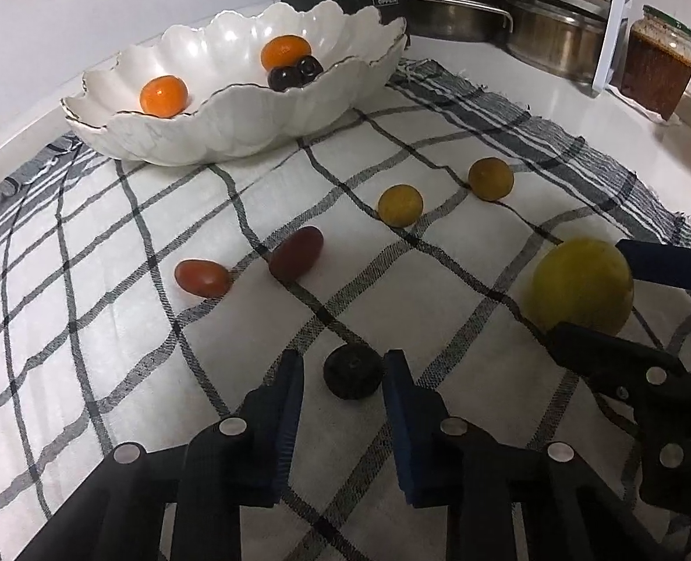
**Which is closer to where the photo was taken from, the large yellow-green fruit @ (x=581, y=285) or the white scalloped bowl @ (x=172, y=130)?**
The large yellow-green fruit.

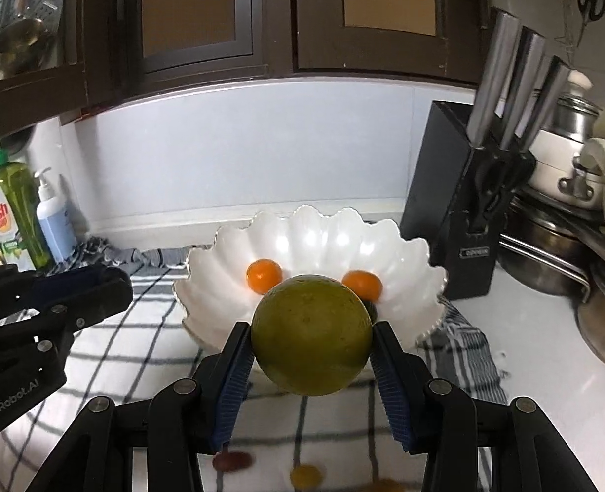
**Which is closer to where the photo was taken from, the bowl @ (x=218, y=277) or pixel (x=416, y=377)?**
Pixel (x=416, y=377).

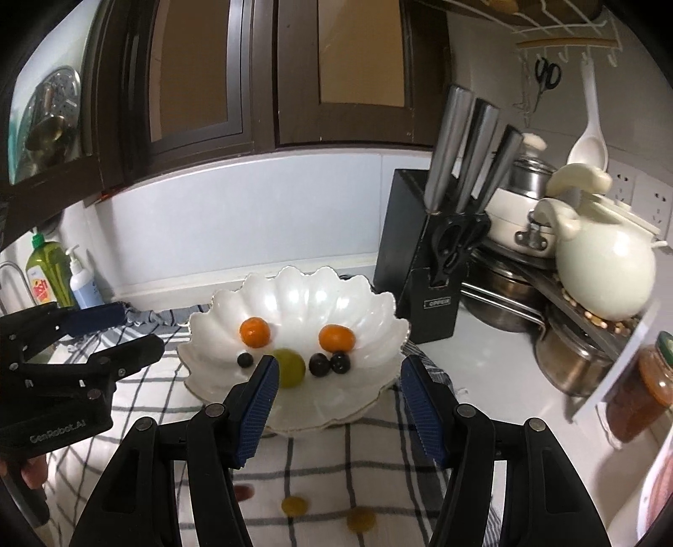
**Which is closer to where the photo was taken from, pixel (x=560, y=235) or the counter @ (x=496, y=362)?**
Pixel (x=560, y=235).

